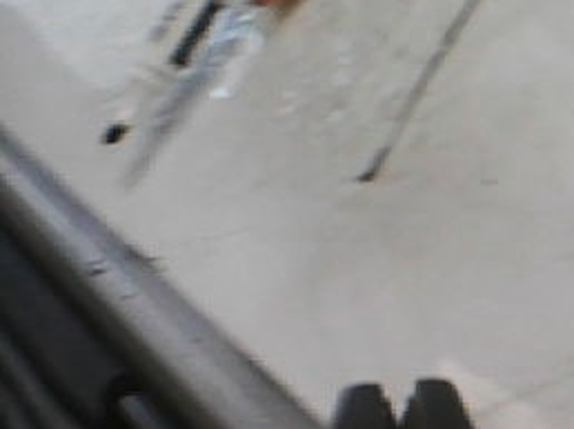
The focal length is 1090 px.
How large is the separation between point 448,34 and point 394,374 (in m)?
0.10

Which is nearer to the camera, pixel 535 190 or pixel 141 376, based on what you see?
pixel 535 190

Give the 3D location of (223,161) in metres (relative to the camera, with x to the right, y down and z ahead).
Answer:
(-0.019, -0.017, 0.338)

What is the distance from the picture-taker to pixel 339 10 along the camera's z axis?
32.9cm

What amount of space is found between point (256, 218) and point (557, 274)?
0.10m

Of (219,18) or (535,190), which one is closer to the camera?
(535,190)

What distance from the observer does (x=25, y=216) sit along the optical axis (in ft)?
1.31

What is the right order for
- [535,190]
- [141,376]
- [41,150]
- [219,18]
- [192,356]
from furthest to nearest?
[41,150], [219,18], [141,376], [192,356], [535,190]

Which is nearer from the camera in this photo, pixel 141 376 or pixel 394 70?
pixel 394 70

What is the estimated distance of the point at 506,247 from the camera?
9.91 inches

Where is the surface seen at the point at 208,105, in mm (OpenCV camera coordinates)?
(-25, -35, 356)

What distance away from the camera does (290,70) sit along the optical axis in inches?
13.15

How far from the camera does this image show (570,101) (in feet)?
0.84

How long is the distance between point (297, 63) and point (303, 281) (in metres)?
0.08

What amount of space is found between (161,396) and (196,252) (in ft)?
0.14

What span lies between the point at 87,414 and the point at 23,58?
148mm

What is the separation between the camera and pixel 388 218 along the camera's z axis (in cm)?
28.1

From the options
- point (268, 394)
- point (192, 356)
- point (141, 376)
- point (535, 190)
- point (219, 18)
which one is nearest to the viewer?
point (535, 190)

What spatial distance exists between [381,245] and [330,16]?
8.6cm

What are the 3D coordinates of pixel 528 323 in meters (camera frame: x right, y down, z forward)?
(0.054, 0.024, 0.240)

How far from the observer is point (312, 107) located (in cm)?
31.9

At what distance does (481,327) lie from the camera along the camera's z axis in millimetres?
248

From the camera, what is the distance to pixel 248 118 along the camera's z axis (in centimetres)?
33.9
